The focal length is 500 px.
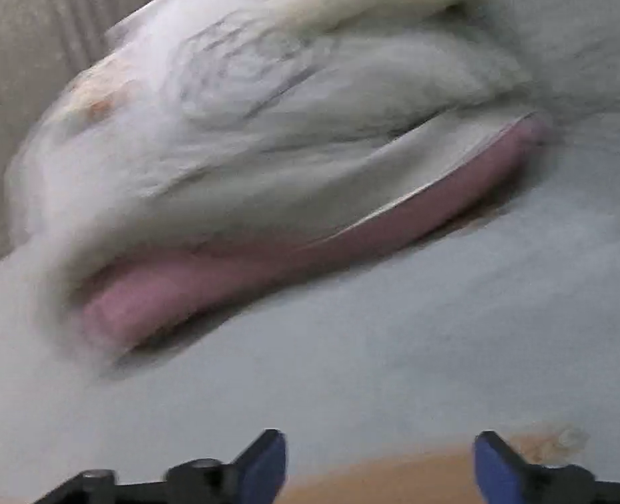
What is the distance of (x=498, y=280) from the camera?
0.341m

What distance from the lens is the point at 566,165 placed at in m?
0.442

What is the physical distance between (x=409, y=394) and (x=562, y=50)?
383 millimetres

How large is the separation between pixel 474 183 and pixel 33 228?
50.2cm

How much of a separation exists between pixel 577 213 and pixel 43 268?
1.735 feet

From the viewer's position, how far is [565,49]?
0.424 meters

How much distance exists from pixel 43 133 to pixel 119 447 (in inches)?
19.64

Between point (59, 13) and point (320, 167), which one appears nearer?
point (320, 167)

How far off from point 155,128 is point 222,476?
39.0 cm

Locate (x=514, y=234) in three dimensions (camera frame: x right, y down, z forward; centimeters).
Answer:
(16.9, -1.8, 38.9)

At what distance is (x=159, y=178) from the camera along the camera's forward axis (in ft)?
1.380

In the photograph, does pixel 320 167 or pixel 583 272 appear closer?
pixel 583 272

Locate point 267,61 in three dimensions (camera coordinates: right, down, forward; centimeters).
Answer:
(-4.3, -17.8, 44.0)

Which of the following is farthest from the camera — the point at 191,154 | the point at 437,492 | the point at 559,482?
the point at 191,154

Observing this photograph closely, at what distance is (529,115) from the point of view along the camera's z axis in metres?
0.457

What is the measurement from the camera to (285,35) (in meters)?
0.453

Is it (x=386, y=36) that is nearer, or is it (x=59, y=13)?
(x=386, y=36)

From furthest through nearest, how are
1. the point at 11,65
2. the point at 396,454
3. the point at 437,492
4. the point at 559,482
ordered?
1. the point at 11,65
2. the point at 396,454
3. the point at 437,492
4. the point at 559,482

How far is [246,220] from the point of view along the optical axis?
0.436 m

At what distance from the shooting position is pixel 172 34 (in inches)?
19.84

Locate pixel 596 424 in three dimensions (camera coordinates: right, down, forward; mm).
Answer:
(137, 81, 200)

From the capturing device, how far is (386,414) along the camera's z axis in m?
0.267

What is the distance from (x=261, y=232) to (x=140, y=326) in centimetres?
14.0
